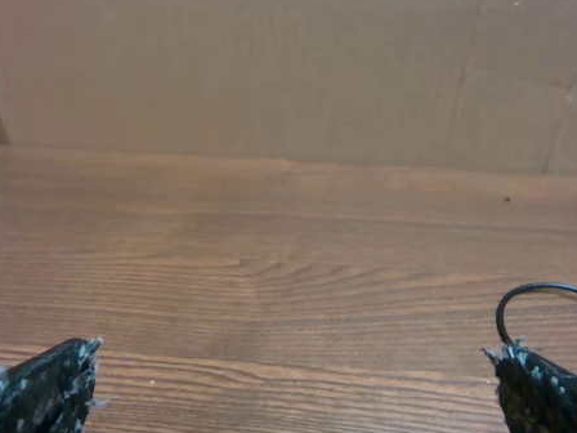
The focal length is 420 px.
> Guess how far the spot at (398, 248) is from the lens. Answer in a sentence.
The depth of the spot at (398, 248) is 16.6 in.
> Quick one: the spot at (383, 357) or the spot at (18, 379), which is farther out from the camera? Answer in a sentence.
In terms of distance to the camera, between the spot at (18, 379) and the spot at (383, 357) the larger belongs to the spot at (383, 357).
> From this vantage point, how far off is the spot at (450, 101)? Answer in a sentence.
As far as I can tell, the spot at (450, 101) is 22.1 in from the camera.
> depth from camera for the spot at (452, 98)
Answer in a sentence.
Seen from the camera, the spot at (452, 98) lies at a depth of 22.0 in.
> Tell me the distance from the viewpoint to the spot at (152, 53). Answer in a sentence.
Seen from the camera, the spot at (152, 53) lies at a depth of 22.6 in.
